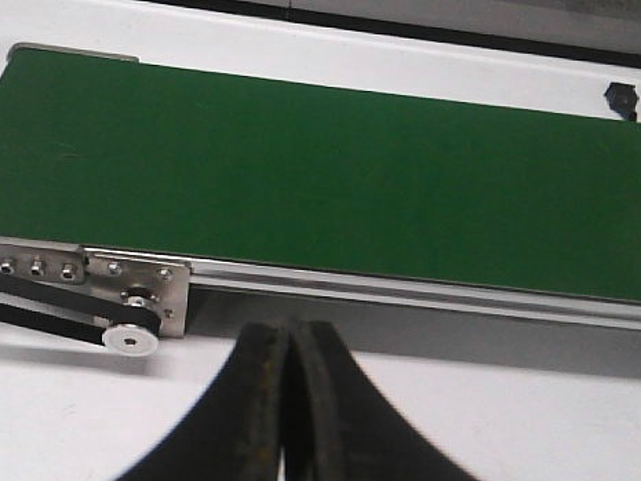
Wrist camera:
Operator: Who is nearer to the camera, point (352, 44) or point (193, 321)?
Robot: Point (193, 321)
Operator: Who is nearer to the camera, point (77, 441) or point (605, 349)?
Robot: Point (77, 441)
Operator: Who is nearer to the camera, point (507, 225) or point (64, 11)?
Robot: Point (507, 225)
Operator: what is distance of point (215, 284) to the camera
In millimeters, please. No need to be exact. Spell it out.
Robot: Three hundred forty-six millimetres
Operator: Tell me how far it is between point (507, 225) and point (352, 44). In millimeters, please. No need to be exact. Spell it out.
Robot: Two hundred seventy-five millimetres
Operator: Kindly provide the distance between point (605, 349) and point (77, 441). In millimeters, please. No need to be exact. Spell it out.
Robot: Three hundred eleven millimetres
